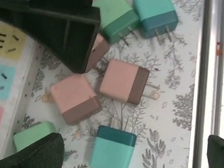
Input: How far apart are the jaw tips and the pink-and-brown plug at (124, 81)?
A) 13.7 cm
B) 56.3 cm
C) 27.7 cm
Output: A
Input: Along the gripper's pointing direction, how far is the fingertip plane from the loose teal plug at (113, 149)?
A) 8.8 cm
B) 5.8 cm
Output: B
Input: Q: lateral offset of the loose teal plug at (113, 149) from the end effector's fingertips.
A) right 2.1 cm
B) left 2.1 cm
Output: B
